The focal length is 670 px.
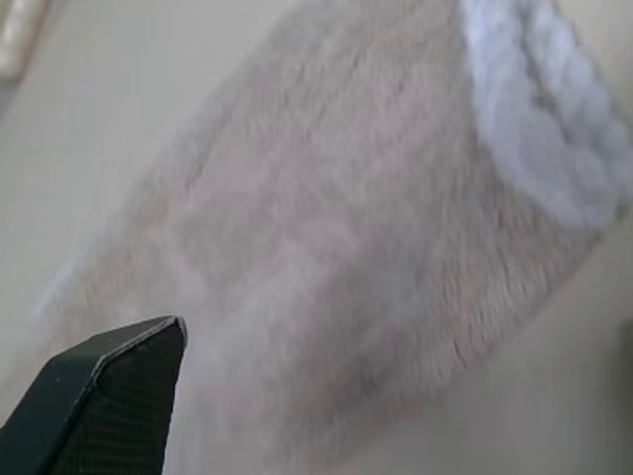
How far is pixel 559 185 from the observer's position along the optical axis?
0.116 metres

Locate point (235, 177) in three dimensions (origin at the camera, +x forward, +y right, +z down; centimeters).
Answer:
(20.8, -2.4, -1.8)

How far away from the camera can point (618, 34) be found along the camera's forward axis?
0.118 meters

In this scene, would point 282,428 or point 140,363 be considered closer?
point 140,363

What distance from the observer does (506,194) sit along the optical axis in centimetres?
12.3

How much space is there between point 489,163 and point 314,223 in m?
0.052

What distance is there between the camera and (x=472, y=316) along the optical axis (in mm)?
121

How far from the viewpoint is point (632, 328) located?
0.099 metres

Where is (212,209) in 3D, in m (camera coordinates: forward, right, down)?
(0.212, -0.032, -0.008)

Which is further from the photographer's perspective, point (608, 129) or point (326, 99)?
point (326, 99)

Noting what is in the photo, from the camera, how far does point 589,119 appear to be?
11.6 cm

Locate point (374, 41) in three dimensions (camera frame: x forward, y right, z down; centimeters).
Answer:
(17.2, 1.5, -4.9)

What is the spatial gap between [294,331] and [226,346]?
3.0 cm

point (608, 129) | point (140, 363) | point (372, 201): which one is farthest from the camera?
point (372, 201)

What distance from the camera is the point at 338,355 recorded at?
14.6 cm

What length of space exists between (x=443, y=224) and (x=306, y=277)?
0.043 m

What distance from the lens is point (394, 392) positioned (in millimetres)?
130

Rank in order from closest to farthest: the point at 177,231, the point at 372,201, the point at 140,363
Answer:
the point at 140,363 → the point at 372,201 → the point at 177,231

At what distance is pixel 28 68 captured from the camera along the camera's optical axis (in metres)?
0.540

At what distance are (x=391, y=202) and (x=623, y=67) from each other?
54 mm

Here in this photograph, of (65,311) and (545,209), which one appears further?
(65,311)

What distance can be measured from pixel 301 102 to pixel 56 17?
38.2cm
